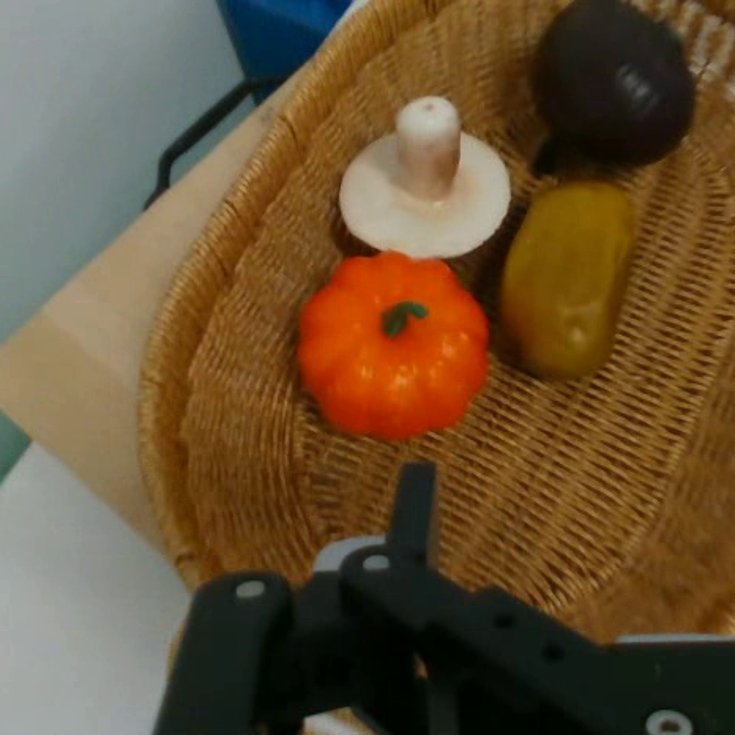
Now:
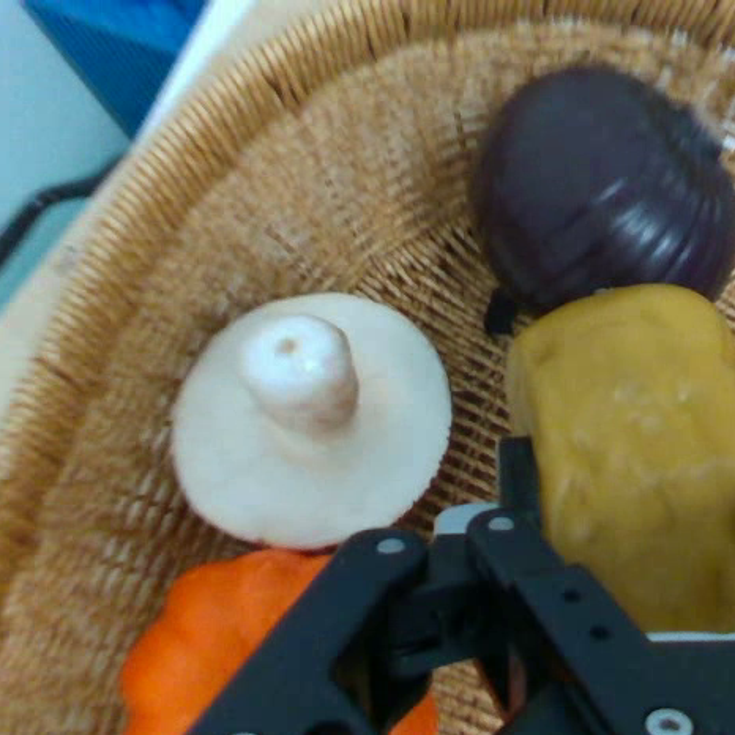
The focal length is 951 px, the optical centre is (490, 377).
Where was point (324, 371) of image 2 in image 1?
[447, 124]
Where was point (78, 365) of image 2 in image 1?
[300, 128]
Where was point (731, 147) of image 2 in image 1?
[696, 72]
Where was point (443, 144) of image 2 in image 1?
[515, 60]
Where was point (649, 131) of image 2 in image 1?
[640, 24]
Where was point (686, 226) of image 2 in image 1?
[659, 77]
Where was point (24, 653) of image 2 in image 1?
[241, 302]
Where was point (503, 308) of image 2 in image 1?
[545, 157]
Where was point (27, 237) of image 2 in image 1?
[236, 113]
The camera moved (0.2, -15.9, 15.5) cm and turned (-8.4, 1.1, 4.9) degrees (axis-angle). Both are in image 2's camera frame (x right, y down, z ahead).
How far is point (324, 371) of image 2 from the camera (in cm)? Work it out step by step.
Match in image 1: (447, 124)
Lens distortion: small
Corrected for the turn = (447, 124) rotated by (8.4, -1.1, -4.9) degrees = (397, -27)
Disparity in y = -27 - 371 = -398 px
Pixels from centre = -27 - 377 = -404 px
Depth = (focal length · move down - pixels from centre · move ahead) / disparity = (951 · (-15.9) - (-404) · 15.5) / (-398) = (-15120.9 - (-6262)) / (-398) = -8858.9 / (-398) = 22.3 cm
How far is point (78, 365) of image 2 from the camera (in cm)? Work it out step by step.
Match in image 1: (300, 128)
Lens distortion: small
Corrected for the turn = (300, 128) rotated by (8.4, -1.1, -4.9) degrees = (243, -10)
Disparity in y = -10 - 365 = -375 px
Pixels from centre = -10 - 377 = -387 px
Depth = (focal length · move down - pixels from centre · move ahead) / disparity = (951 · (-15.9) - (-387) · 15.5) / (-375) = (-15120.9 - (-5998.5)) / (-375) = -9122.4 / (-375) = 24.3 cm
